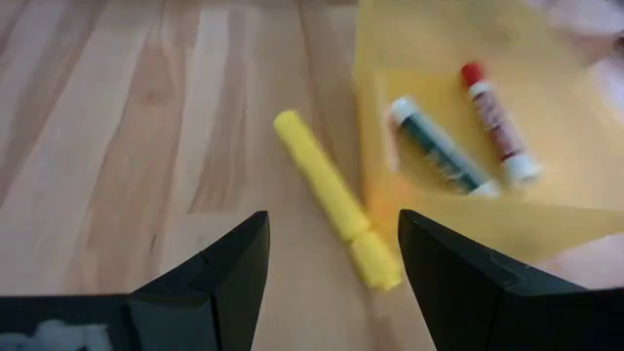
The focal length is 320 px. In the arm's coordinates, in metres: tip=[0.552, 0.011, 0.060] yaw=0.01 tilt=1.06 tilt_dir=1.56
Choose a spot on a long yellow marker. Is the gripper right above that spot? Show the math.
Long yellow marker: pixel (375, 259)
Where the gripper would land: (325, 295)
Error right in the image ~ 0.024 m
Error up in the image ~ 0.012 m
Image right, in the arm's axes = (cos(yaw), sin(yaw)) = (cos(0.01), sin(0.01)) = (1.000, 0.010)
Image up, in the arm's axes = (-sin(yaw), cos(yaw)) = (-0.010, 1.000)
Move = error right * image right + error up * image up = 0.024 * (1.000, 0.010) + 0.012 * (-0.010, 1.000) = (0.024, 0.012) m
New position = tip + move = (0.552, 0.011) + (0.024, 0.012) = (0.576, 0.023) m
Distance to move = sqrt(0.024**2 + 0.012**2) = 0.027 m
Lined up (within 0.02 m)? 0.027 >= 0.02, so no
